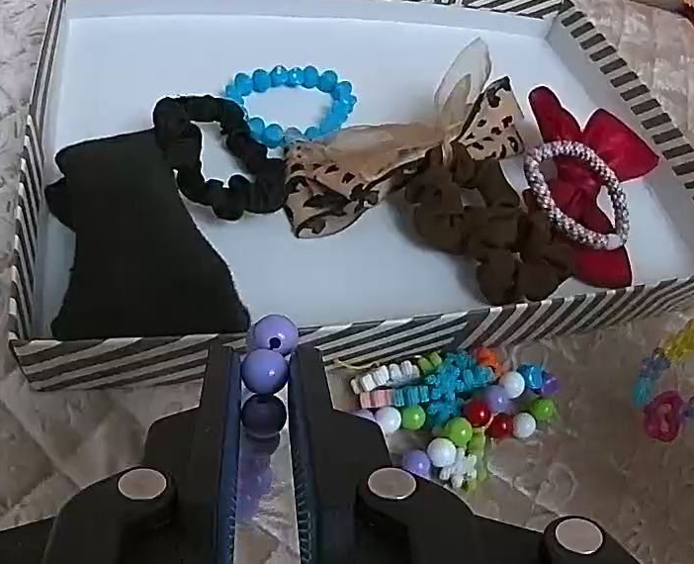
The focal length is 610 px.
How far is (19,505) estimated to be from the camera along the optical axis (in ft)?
0.526

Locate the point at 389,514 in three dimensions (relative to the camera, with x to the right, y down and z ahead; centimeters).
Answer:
(0.6, 3.0, 7.6)

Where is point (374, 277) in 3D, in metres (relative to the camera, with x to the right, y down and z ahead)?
(0.011, -0.002, 0.243)

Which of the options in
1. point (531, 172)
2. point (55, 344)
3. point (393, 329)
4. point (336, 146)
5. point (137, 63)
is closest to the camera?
point (55, 344)

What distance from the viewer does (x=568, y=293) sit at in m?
0.265

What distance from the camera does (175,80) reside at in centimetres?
28.1

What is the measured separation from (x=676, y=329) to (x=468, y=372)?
5.46 inches

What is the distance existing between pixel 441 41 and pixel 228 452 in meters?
0.326

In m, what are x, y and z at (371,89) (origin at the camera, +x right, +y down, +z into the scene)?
(0.014, -0.100, 0.310)

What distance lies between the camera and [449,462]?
191 mm

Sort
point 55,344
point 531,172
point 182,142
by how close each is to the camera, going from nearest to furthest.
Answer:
point 55,344
point 182,142
point 531,172

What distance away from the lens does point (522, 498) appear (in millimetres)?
203

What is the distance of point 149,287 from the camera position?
17.3 centimetres

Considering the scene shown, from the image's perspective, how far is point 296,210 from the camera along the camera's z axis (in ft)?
0.802

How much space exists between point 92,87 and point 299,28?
0.414 ft

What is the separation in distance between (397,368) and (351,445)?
0.119 m

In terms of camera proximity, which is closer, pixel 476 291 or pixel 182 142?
pixel 182 142

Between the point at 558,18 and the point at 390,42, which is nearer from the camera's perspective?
the point at 390,42

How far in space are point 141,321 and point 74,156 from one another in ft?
0.245

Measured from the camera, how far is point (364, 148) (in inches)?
9.26

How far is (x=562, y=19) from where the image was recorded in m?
0.377

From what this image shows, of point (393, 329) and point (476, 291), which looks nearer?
point (393, 329)

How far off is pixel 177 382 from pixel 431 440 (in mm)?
89
